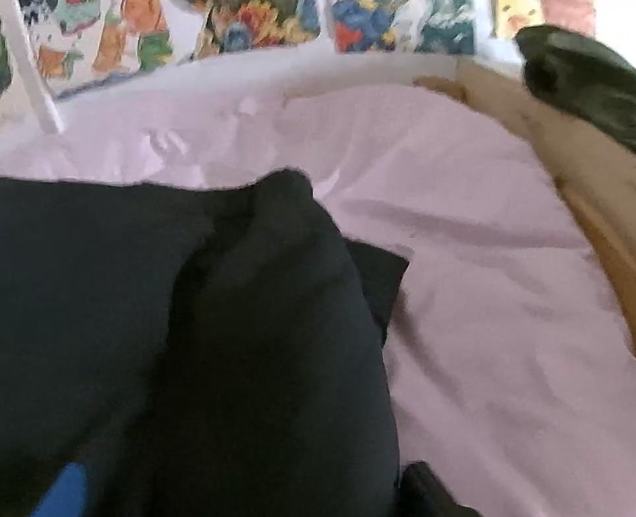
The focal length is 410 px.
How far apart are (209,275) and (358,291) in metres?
0.064

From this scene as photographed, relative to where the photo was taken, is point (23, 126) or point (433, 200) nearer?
point (433, 200)

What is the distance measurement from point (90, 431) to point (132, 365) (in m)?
0.030

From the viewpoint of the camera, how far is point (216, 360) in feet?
0.439

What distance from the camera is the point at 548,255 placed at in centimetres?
28.6

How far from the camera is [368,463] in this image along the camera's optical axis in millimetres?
103

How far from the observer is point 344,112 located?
0.536m

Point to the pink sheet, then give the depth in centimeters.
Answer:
[499, 312], 25.2 centimeters

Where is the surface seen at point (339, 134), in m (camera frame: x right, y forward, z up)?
(0.031, 0.488, 0.154)

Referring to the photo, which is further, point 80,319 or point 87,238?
point 87,238

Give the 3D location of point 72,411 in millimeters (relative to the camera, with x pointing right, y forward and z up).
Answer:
(-83, 113, -50)

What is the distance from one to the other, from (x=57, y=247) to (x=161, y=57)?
0.618 meters

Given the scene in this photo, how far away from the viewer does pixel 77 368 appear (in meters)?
0.123

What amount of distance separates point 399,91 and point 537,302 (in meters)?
0.416

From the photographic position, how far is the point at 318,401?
0.115m

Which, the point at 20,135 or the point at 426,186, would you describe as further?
the point at 20,135

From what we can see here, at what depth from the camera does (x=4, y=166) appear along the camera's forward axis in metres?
0.537

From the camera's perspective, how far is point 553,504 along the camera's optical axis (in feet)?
0.483
